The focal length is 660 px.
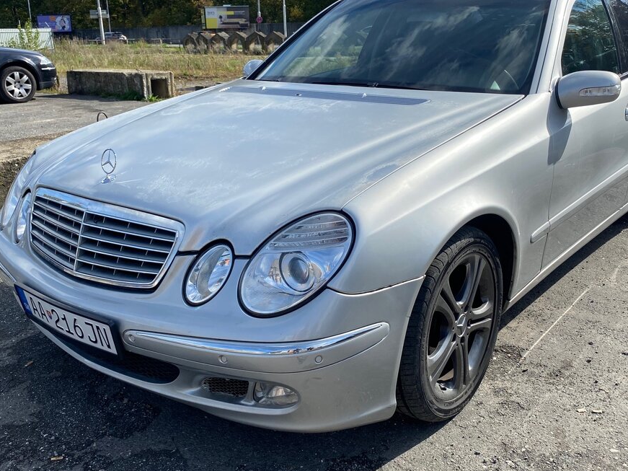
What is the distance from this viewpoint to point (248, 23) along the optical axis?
57.8m

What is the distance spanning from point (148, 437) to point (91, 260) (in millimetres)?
709

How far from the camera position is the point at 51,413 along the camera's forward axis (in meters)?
2.64

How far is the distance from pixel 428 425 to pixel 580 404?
2.12 ft

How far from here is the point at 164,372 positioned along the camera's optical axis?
2.17m

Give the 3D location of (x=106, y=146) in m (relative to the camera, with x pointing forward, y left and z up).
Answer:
(2.80, 0.87, 0.38)

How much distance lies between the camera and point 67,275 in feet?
7.75

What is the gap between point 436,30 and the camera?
3.29 m

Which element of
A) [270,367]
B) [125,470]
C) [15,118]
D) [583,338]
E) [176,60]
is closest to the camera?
[270,367]

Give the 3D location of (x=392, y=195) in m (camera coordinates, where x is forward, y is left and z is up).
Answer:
(2.06, -0.25, 0.13)

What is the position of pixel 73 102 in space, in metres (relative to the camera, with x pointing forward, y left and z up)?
(11.95, 4.32, 2.38)

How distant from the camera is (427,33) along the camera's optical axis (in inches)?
130

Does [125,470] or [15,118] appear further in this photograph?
[15,118]

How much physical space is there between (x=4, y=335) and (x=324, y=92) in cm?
198

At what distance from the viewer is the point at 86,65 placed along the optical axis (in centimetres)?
1947

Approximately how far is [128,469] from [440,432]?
1.13m

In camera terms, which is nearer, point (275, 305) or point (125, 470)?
point (275, 305)

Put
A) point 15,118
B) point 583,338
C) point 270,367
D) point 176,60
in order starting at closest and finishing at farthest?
point 270,367 → point 583,338 → point 15,118 → point 176,60

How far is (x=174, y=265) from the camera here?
2.08m

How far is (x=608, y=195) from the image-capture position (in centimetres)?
340

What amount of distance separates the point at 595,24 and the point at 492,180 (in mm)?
1636

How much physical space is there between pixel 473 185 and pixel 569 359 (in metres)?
1.14
